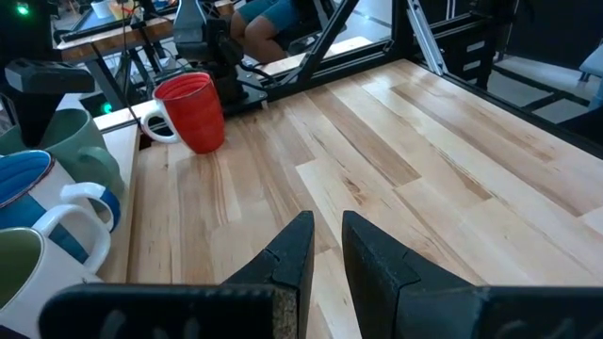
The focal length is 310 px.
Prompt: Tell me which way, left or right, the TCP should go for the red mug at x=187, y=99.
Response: Left, I think.

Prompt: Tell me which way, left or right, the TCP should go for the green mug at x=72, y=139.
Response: Left, I think.

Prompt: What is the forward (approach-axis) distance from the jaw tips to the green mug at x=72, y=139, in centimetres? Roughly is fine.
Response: Approximately 19 centimetres.

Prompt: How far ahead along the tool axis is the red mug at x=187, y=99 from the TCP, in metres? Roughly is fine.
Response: Around 0.33 metres forward.

